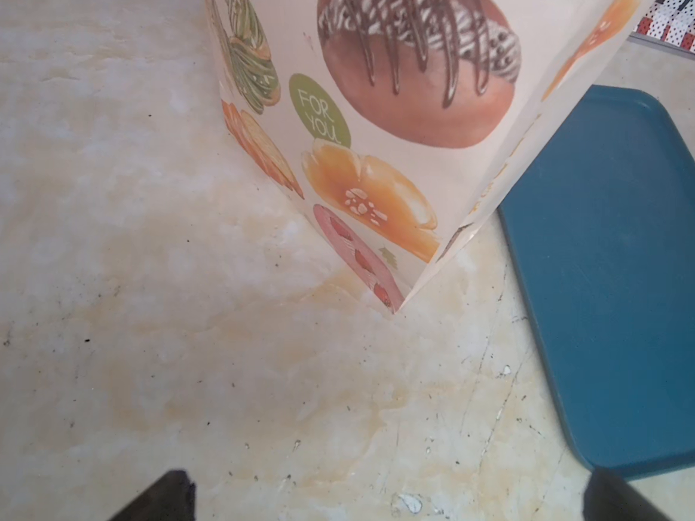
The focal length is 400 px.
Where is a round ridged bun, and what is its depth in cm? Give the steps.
Position in the image: (401, 94)
Opposite edges: (318, 2), (512, 98)
Span in the image = √((512 − 318)² + (98 − 2)²) = 216 px
True span ≈ 7.8 cm
Depth = focal length × true span ÷ span in the image = 400 × 7.8 ÷ 216 = 14.4 cm
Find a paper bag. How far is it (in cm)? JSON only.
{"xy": [417, 36], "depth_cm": 13.1}
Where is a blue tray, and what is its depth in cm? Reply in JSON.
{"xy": [680, 385], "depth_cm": 34.9}
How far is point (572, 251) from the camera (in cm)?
37.9
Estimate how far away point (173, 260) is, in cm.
29.5
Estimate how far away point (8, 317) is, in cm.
25.6
